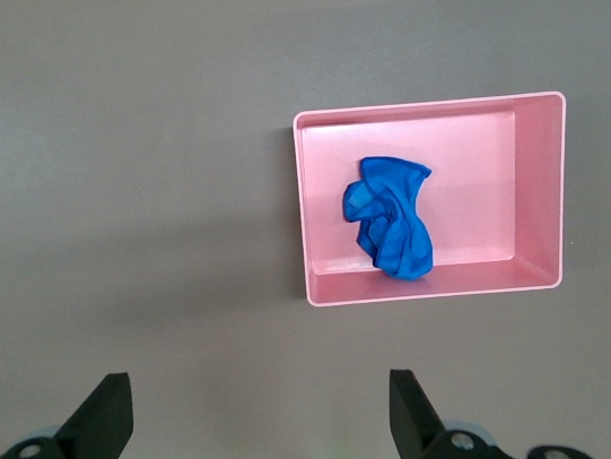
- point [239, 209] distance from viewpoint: 24.7 inches
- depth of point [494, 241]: 25.4 inches
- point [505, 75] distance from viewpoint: 23.7 inches
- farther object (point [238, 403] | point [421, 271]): point [238, 403]
